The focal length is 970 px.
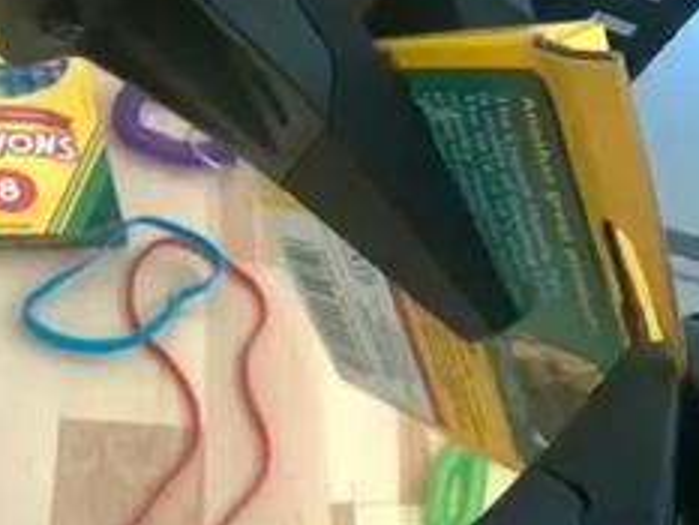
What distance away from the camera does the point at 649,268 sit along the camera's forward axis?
10.5 cm

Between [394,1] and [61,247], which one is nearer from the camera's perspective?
[394,1]

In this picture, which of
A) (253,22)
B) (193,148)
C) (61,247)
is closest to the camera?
(253,22)

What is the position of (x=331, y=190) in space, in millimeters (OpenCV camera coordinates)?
(-2, -10, 134)

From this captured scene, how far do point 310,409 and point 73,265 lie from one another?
10.0 centimetres

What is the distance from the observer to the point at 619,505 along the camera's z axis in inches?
2.58

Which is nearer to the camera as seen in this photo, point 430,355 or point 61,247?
point 430,355

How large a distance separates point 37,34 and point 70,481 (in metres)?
0.22

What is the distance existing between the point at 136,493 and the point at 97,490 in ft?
0.04

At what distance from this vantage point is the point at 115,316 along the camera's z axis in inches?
14.98

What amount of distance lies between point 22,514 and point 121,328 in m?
0.07

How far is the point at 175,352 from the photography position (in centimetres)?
38.1

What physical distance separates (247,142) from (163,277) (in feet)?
0.86

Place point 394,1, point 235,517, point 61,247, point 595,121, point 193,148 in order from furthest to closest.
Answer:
1. point 193,148
2. point 61,247
3. point 235,517
4. point 394,1
5. point 595,121

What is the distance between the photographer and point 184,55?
140mm

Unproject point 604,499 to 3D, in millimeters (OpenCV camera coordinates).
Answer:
(18, 17, 67)

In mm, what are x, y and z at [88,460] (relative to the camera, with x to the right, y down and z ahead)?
(-80, 63, 346)

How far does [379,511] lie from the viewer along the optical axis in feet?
1.23

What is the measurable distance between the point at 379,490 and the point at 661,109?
2.07m

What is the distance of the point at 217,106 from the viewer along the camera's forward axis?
14.2 centimetres

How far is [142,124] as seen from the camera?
42.9 cm

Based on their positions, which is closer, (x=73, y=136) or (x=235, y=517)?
(x=235, y=517)

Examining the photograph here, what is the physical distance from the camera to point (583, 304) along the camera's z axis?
0.12m
